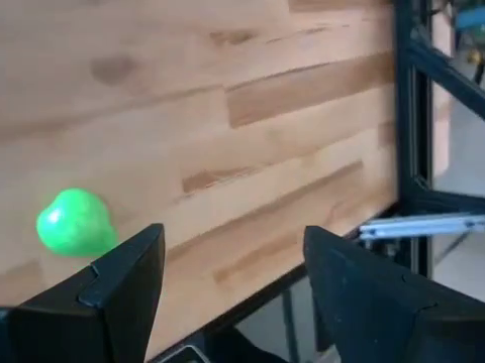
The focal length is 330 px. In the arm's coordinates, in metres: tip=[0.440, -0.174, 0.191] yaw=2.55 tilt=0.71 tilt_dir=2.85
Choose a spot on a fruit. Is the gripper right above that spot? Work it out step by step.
Fruit: pixel (74, 222)
Where the gripper would land: (72, 183)
Offset right in the image ≈ -0.007 m
Offset up in the image ≈ -0.024 m
Image right, in the arm's axes = (cos(yaw), sin(yaw)) = (cos(2.55), sin(2.55)) = (-0.830, 0.558)
Image up, in the arm's axes = (-sin(yaw), cos(yaw)) = (-0.558, -0.830)
Move = offset right · image right + offset up · image up = -0.007 · (-0.830, 0.558) + (-0.024) · (-0.558, -0.830) = (0.019, 0.016) m
New position = tip + move = (0.440, -0.174) + (0.019, 0.016) = (0.459, -0.158) m
Distance to move = √(0.019² + 0.016²) = 0.025 m
Lined up (within 0.02 m)? 0.025 ≥ 0.02, so no
